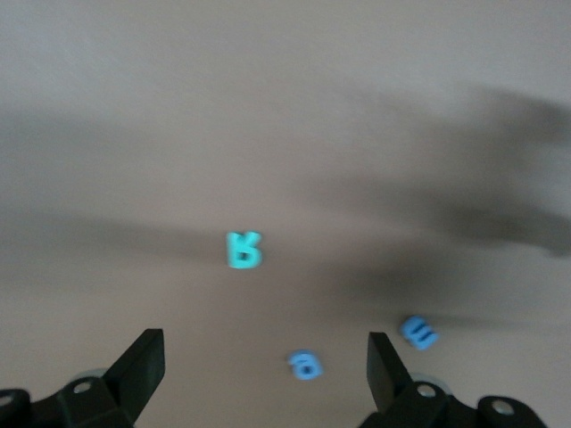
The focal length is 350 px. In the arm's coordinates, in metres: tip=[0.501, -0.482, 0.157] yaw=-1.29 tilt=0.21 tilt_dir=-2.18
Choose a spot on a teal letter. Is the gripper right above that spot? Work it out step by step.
Teal letter: pixel (244, 256)
Spot straight below the gripper: (254, 244)
Gap right in the image ≈ -0.009 m
Gap up in the image ≈ -0.012 m
Image right, in the arm's axes = (cos(yaw), sin(yaw)) = (cos(-1.29), sin(-1.29)) = (0.277, -0.961)
Image up, in the arm's axes = (-sin(yaw), cos(yaw)) = (0.961, 0.277)
Move = gap right × image right + gap up × image up = -0.009 × (0.277, -0.961) + (-0.012) × (0.961, 0.277) = (-0.014, 0.005) m
Target = tip + move = (0.501, -0.482) + (-0.014, 0.005) = (0.487, -0.477) m
Distance to move = √((-0.014)² + 0.005²) = 0.015 m
Lined up (within 0.02 m)? 0.015 < 0.02, so yes
